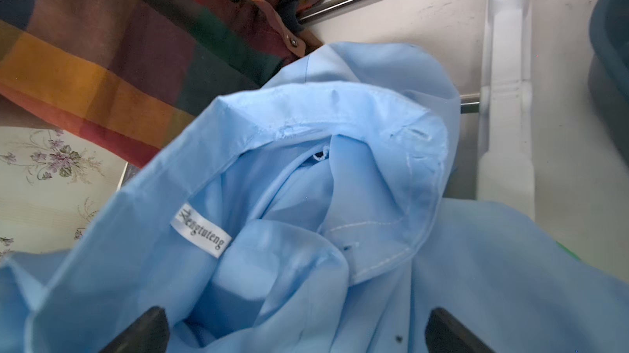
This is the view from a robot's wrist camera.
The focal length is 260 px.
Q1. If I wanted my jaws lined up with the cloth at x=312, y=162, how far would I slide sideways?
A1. right 11 mm

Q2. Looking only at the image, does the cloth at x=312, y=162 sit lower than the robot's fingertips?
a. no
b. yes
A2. a

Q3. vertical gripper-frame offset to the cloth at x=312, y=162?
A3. up 18 mm

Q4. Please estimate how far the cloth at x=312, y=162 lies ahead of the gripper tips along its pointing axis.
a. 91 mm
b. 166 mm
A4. a

